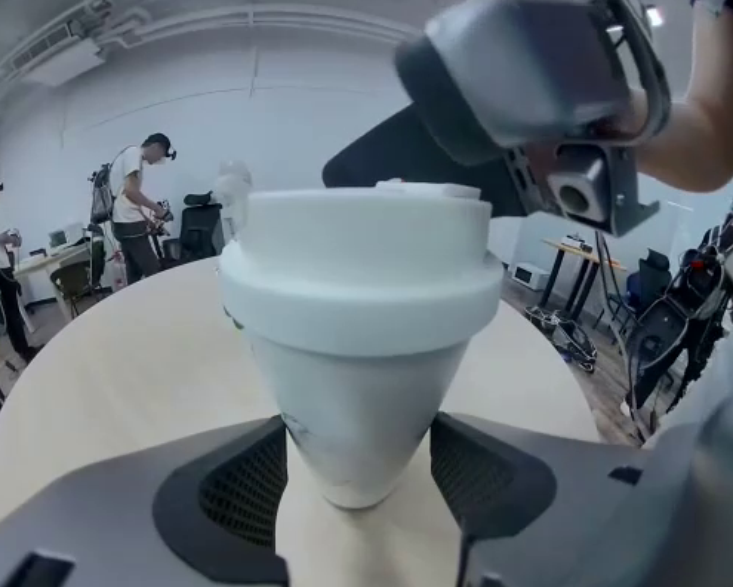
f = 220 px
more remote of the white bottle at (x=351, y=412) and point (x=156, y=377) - Point (x=156, y=377).
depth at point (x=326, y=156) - 87.5 inches.
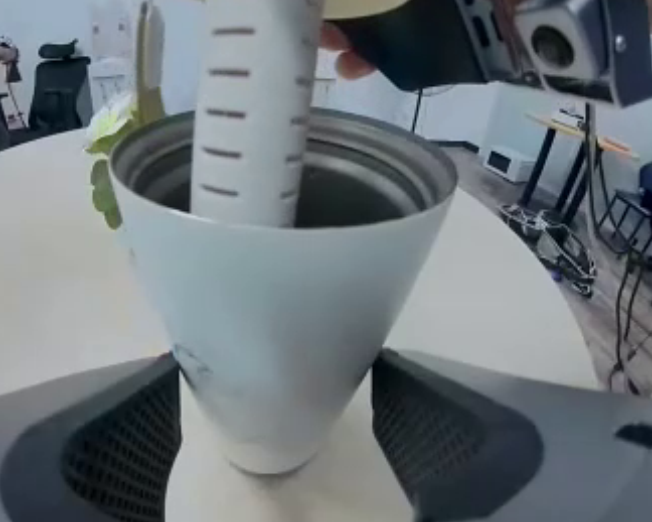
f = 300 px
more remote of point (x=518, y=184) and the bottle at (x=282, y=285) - Point (x=518, y=184).
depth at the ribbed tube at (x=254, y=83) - 1.8 inches.
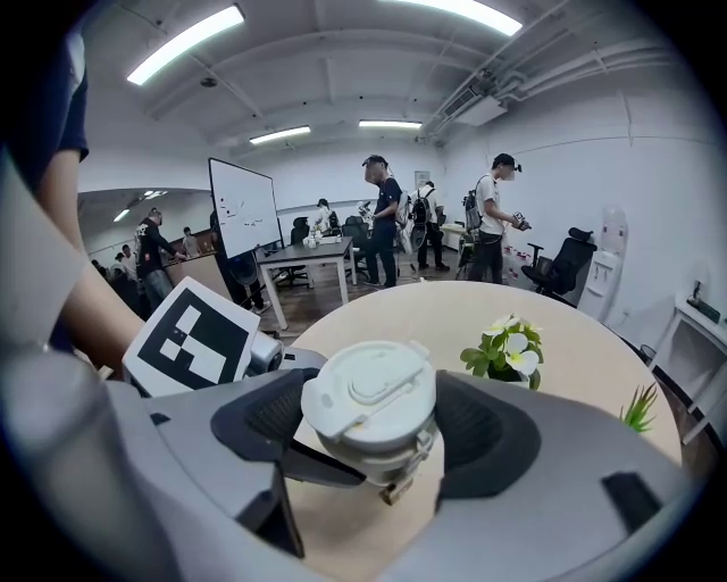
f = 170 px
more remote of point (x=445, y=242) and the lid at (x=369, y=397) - Point (x=445, y=242).
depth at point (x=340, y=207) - 147.6 inches.
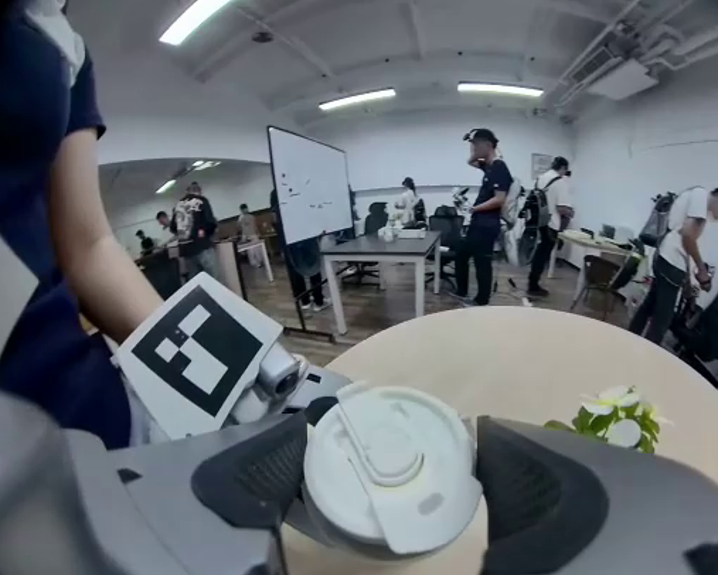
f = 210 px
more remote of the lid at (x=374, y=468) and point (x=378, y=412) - Point (x=378, y=412).
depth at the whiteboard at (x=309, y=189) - 68.6 inches.
